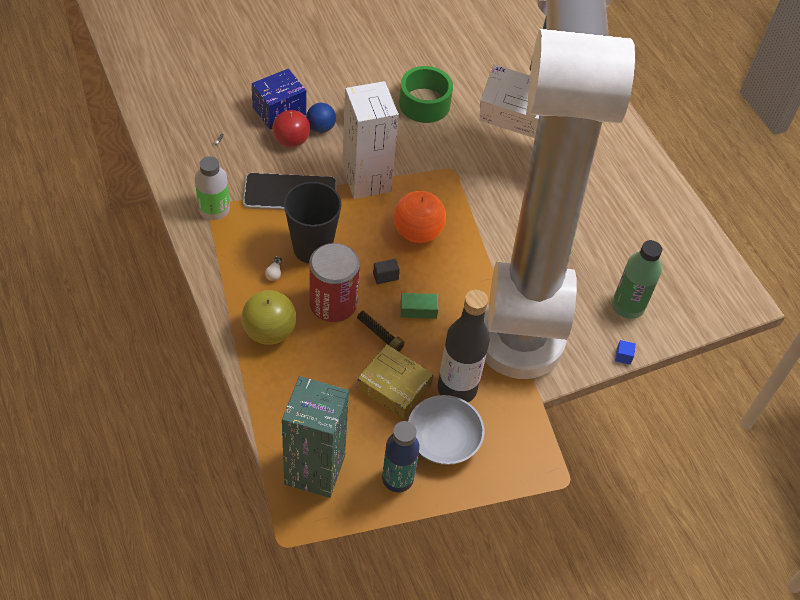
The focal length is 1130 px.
A straight line from the bottle at pixel (x=212, y=189) to the block at pixel (x=419, y=305) would be 37 centimetres long.
The direct distance between the spot at (x=514, y=343) and the spot at (x=367, y=537) works out to 83 centimetres.
Straight-line distance, the spot at (x=115, y=566) to the spot at (x=313, y=486): 89 centimetres.
Measured in 3D, the distance from the spot at (x=439, y=382) to the spot at (x=556, y=259) is 26 centimetres.
The distance from the camera to the bottle at pixel (x=212, y=189) is 176 centimetres.
In this image, the depth of the block at pixel (x=419, y=305) is roughly 172 centimetres.
Between the spot at (x=514, y=343) and the spot at (x=115, y=566), the one lying at greater depth is the spot at (x=115, y=566).
The distance from the camera to the spot at (x=367, y=537) exceeds that to the spot at (x=313, y=486) by 79 centimetres.
